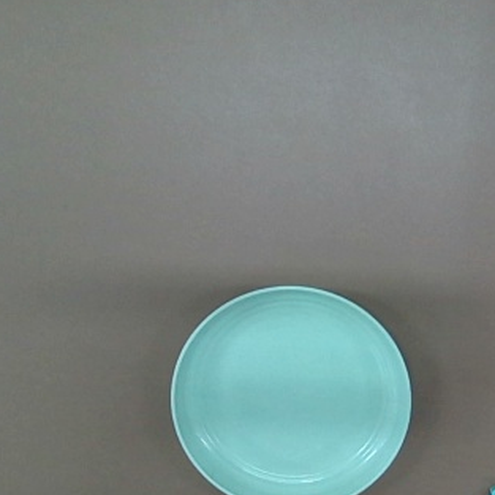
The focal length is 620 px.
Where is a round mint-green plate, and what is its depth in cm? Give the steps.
Pixel: (290, 380)
Opposite edges: (171, 399), (410, 399)
Span in pixels = 410 - 171 = 239 px
Actual span ~ 19.7 cm
Depth = focal length * actual span / span in pixels = 620 * 19.7 / 239 = 51.1 cm
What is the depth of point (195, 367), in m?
0.51
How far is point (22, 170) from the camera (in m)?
0.49
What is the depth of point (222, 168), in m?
0.49
